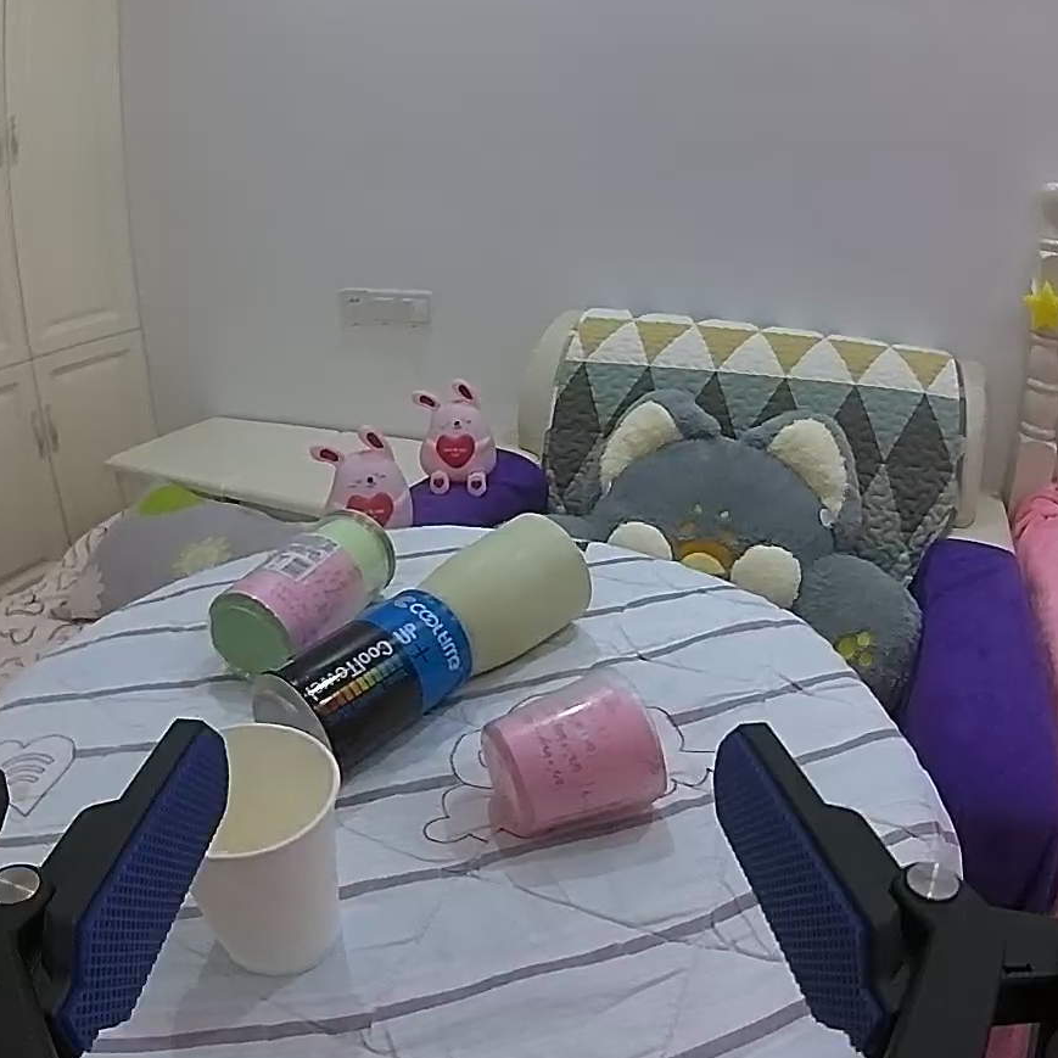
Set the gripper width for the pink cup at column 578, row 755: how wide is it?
approx. 7.7cm
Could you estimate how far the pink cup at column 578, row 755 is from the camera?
approx. 31.1cm
